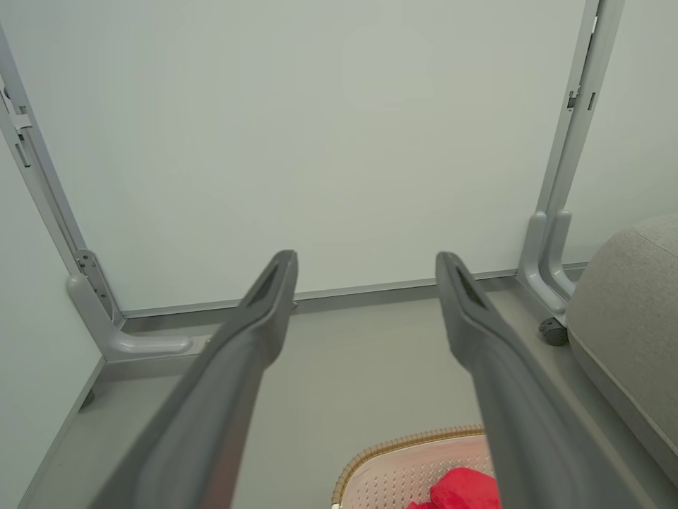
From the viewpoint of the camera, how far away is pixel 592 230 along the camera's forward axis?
0.826m

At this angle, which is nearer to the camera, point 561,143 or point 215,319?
point 561,143

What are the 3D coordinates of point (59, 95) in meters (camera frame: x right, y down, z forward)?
(-0.441, -0.251, 0.541)

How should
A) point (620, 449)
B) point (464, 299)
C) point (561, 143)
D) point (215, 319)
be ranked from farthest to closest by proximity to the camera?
point (215, 319), point (561, 143), point (620, 449), point (464, 299)

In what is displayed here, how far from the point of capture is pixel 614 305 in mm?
516

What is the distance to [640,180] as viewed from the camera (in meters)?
0.769

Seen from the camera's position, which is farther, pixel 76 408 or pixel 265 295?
pixel 76 408

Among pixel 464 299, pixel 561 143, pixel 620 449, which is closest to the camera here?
pixel 464 299

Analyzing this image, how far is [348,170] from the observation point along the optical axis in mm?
670

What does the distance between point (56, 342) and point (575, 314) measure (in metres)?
0.865

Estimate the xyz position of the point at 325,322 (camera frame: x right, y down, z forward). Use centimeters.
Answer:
(-3.1, 16.0, 83.4)

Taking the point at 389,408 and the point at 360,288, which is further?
the point at 360,288

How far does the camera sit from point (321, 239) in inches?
29.08

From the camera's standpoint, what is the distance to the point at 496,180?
2.365ft

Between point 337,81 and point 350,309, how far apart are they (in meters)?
0.516

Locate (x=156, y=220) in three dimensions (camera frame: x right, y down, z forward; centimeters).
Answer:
(-34.6, -6.5, 67.0)

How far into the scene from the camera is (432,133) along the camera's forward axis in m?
0.653

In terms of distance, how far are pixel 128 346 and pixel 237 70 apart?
52.7cm

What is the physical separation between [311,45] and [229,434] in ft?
2.016

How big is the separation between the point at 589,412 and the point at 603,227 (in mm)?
470

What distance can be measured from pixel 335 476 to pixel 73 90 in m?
0.731

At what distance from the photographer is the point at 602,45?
1.993ft

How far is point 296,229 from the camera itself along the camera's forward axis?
2.361 feet
